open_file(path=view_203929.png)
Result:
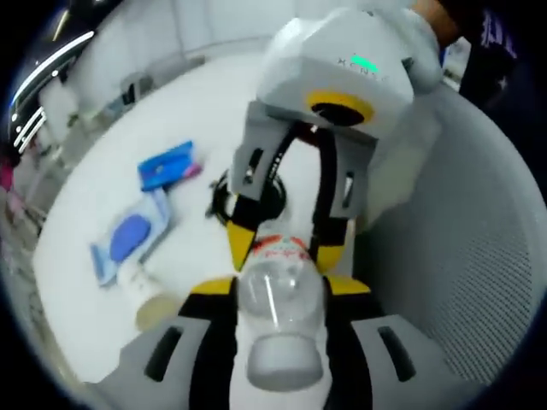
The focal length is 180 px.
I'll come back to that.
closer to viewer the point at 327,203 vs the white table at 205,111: point at 327,203
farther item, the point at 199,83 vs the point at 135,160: point at 199,83
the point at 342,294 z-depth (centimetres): 8.3
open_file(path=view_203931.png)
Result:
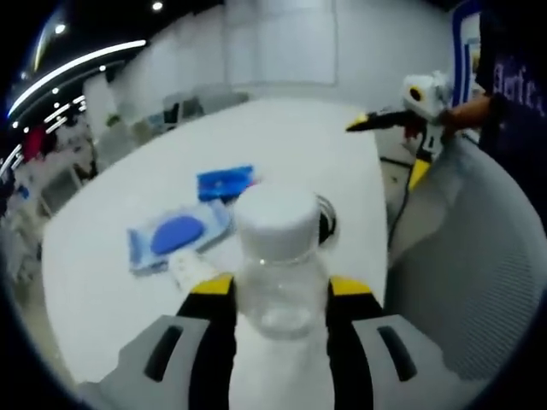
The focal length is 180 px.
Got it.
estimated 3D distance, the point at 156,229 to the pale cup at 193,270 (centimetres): 18.4
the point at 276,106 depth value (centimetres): 129.7
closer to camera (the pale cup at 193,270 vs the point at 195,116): pale cup at 193,270
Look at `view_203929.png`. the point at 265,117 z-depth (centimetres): 10.9
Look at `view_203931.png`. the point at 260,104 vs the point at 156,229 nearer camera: point at 156,229
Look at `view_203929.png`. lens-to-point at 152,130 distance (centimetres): 47.9
